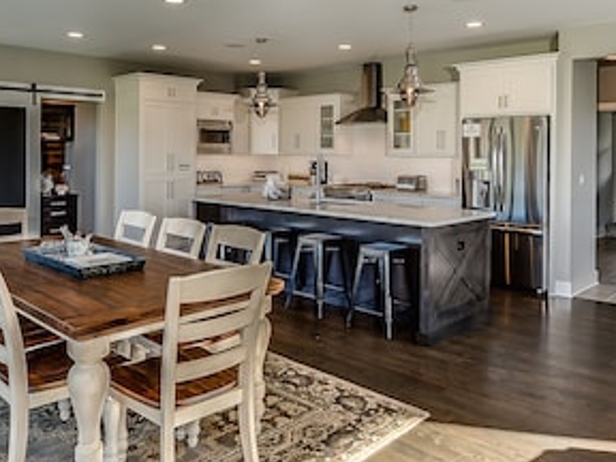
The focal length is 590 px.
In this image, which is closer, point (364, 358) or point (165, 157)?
point (364, 358)

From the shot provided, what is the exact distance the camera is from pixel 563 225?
5.97m

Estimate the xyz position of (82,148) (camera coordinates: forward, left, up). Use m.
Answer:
(7.80, 3.07, 1.14)

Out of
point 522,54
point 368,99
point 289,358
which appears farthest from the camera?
point 368,99

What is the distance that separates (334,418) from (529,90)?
4.20m

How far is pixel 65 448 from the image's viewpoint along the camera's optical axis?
9.43 feet

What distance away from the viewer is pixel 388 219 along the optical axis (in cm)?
456

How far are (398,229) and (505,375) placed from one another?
133cm

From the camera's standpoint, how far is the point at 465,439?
3077 millimetres

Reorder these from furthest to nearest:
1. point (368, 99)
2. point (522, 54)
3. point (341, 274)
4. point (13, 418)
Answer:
1. point (368, 99)
2. point (522, 54)
3. point (341, 274)
4. point (13, 418)

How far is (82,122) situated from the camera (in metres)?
7.72

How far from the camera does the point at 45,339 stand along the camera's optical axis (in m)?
3.07

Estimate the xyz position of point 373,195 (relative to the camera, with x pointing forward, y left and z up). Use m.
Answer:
(7.67, -0.83, 0.50)

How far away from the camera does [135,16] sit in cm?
489

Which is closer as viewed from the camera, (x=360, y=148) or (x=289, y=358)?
(x=289, y=358)

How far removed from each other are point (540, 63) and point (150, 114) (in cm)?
450

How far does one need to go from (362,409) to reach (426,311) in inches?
52.5

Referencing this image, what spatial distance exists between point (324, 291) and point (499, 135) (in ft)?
8.09

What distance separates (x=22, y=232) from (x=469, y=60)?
5.07 meters

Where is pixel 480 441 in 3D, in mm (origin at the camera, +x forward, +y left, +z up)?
(3063, -818, -980)

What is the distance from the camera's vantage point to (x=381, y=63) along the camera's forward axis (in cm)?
773

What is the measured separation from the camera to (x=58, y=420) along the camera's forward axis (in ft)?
10.3

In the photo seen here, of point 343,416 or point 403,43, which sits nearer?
point 343,416
